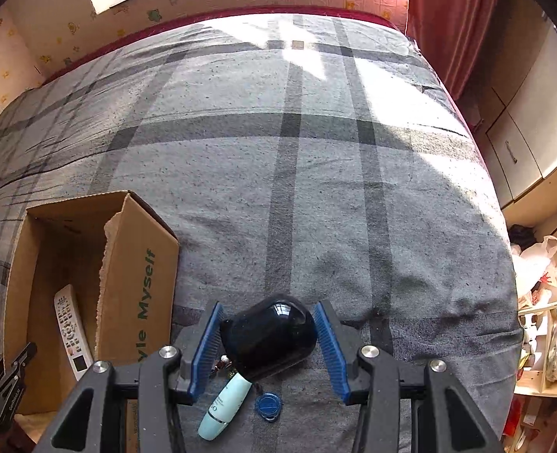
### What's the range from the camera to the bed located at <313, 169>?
310 mm

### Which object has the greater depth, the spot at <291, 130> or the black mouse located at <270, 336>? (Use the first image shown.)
the spot at <291, 130>

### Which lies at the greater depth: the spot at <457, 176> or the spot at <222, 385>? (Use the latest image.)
the spot at <457, 176>

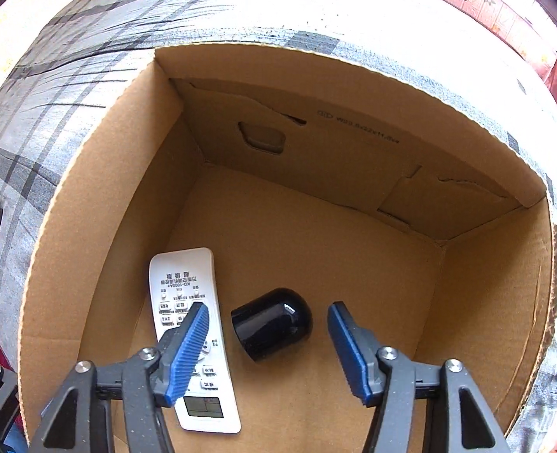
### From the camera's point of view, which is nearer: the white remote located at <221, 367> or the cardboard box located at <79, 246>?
the cardboard box

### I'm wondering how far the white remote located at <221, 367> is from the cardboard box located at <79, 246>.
110 mm

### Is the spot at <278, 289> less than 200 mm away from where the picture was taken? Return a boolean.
true

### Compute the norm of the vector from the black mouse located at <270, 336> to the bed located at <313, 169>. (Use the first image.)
254 mm

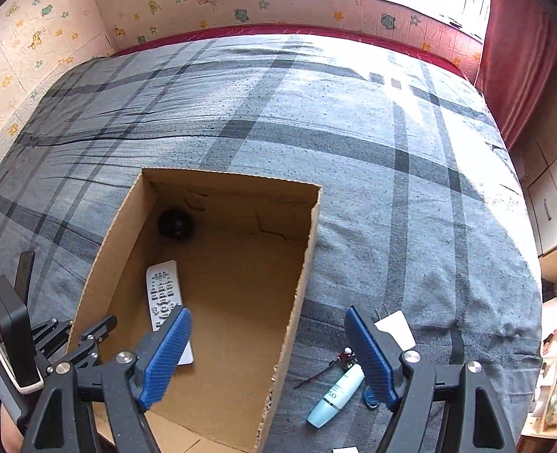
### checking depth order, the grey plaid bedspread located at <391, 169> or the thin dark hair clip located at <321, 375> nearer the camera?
the thin dark hair clip

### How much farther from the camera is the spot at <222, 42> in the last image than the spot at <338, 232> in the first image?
384 mm

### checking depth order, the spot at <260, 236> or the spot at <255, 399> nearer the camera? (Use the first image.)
the spot at <255, 399>

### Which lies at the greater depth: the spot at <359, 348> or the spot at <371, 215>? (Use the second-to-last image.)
the spot at <371, 215>

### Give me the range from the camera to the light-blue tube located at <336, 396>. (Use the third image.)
208 mm

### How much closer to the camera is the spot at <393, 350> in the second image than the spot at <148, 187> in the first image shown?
236 mm

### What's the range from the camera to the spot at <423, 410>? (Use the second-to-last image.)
97 mm

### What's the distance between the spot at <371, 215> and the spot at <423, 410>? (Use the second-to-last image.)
146 mm

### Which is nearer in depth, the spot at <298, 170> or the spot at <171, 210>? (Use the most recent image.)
the spot at <171, 210>

